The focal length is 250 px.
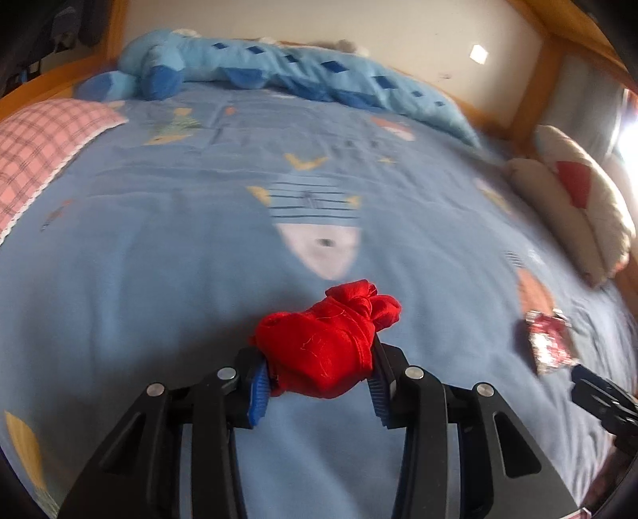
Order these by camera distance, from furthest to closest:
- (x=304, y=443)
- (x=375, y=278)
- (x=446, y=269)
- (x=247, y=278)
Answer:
(x=446, y=269) → (x=375, y=278) → (x=247, y=278) → (x=304, y=443)

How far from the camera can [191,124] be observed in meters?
0.356

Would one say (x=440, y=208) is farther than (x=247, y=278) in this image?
Yes

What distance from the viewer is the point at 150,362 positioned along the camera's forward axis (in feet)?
0.353

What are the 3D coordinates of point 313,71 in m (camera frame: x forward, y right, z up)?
(0.575, -0.023, 0.598)

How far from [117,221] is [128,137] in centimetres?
25.6

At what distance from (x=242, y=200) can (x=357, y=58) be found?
0.730 metres

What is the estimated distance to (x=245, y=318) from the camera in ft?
0.475

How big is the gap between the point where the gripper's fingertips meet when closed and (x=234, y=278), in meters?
0.072

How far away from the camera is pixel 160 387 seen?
0.211 feet

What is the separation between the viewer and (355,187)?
29.8cm

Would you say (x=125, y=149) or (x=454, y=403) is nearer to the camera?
(x=454, y=403)

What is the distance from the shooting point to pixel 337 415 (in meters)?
0.118

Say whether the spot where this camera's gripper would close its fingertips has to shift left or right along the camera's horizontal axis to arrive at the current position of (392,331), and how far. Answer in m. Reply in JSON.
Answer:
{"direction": "right", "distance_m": 0.051}

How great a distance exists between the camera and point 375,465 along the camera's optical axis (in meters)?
0.100

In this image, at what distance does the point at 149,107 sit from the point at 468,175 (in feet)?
2.671

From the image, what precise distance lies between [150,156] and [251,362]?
1.076ft

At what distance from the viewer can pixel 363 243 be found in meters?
0.220

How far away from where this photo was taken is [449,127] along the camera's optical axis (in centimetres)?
75.5

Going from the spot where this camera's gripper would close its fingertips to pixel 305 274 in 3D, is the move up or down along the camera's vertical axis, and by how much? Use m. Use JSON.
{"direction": "up", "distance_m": 0.030}

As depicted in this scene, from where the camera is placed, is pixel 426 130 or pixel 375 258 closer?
pixel 375 258

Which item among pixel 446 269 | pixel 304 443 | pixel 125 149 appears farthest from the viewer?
pixel 125 149

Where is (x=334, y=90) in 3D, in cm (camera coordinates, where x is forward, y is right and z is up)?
(61.9, 4.3, 54.6)

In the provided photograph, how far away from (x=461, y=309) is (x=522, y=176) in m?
0.764

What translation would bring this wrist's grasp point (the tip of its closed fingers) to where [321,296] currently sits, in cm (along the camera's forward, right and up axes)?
(3.9, 0.1, 1.4)

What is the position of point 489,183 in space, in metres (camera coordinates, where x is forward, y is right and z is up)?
(0.551, 0.482, 0.238)

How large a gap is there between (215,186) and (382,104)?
713 mm
